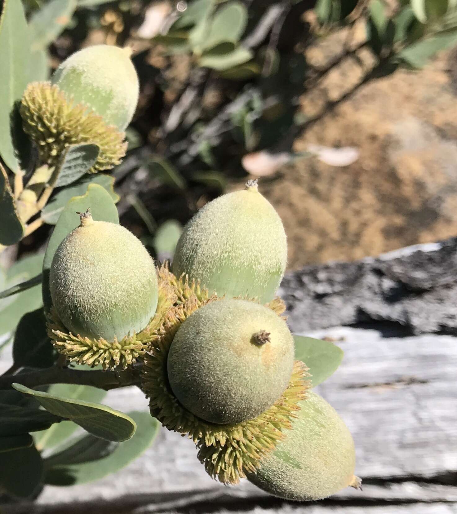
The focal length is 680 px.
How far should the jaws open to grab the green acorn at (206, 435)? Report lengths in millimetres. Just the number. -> 26
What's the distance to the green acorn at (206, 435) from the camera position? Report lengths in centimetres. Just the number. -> 11.7
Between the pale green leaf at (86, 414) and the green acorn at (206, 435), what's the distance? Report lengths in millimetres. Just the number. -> 21
